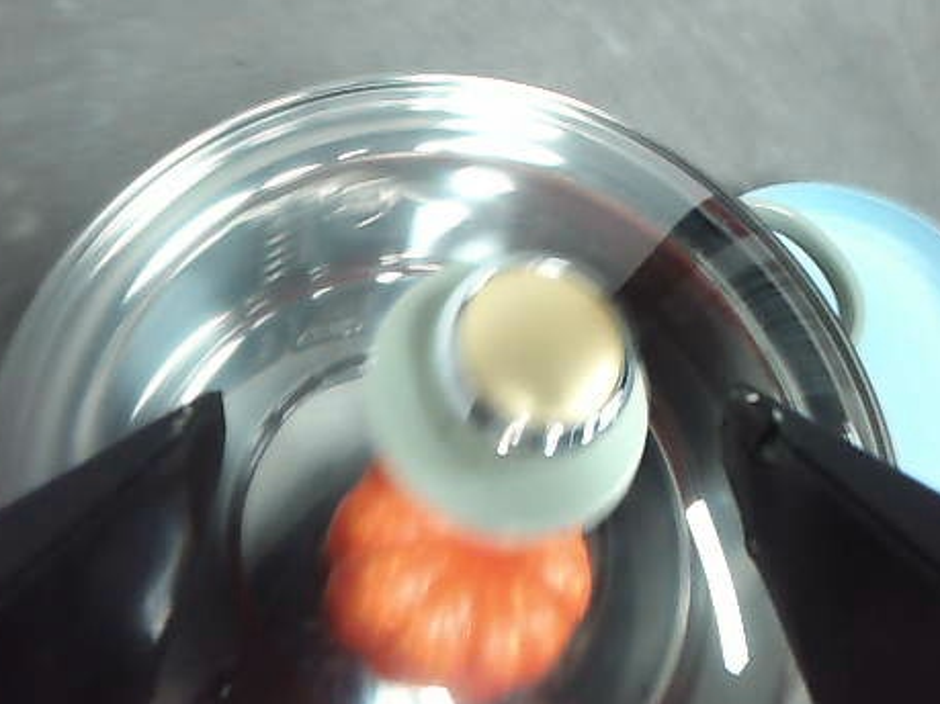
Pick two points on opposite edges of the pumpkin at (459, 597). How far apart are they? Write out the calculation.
Physical size ~ 7.4 cm
Edge pixels: (328, 554), (569, 634)
Size in pixels = sqrt((569 - 328)**2 + (634 - 554)**2) = 254 px
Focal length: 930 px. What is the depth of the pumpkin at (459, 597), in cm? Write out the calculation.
Distance = focal length * physical size / size in pixels = 930 * 7.4 / 254 = 27.1 cm
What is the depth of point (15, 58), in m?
0.45
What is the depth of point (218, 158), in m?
0.28
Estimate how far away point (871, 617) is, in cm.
9.4
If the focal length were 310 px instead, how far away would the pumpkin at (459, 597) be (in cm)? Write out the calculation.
Distance = focal length * physical size / size in pixels = 310 * 7.4 / 254 = 9.0 cm
